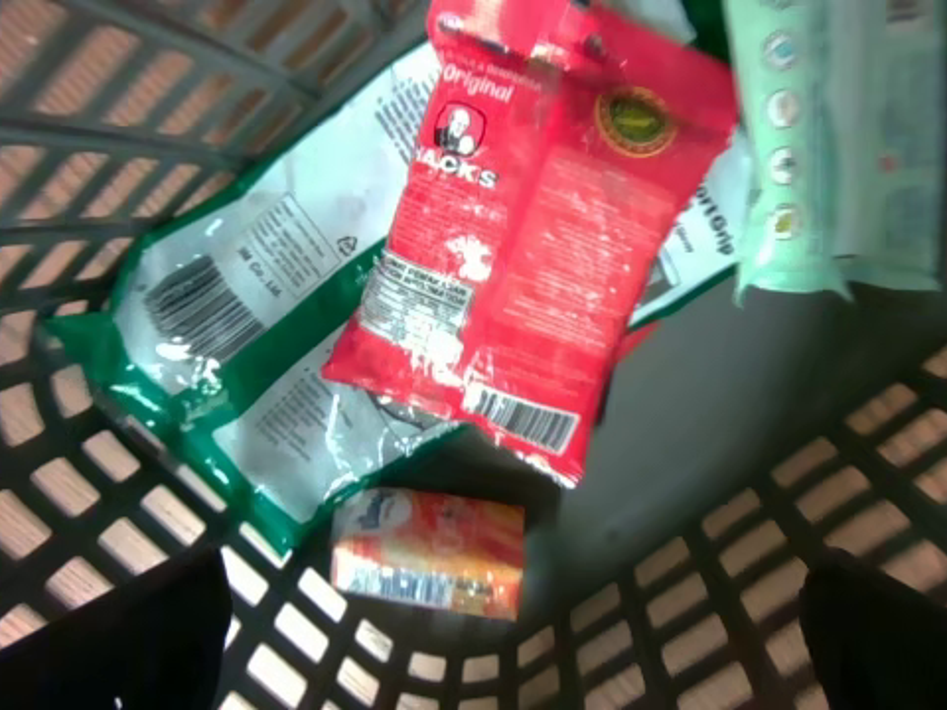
Would you need to slide right to line up with the basket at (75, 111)?
No.

Which direction along the image's vertical axis must the gripper shift to point at the basket? Answer in a sentence.
In the camera picture, the vertical way to aim at the basket is up.

How far in front of the tool tip does the red packet at (431, 545) sit along the gripper's axis, ignoring sideways offset (cm)? Answer in a sentence.
The approach-axis offset between the TCP and the red packet at (431, 545) is 12.2 centimeters.

Gripper needs to go left or right to reach the red packet at (431, 545)? Answer in a sentence.
With the gripper as reference, the red packet at (431, 545) sits to the left.

How much more must the gripper move forward for its fingers to be level with the basket (cm)? Answer in a sentence.
Along where the gripper points, the separation between its tips and the basket is 9.5 centimeters.

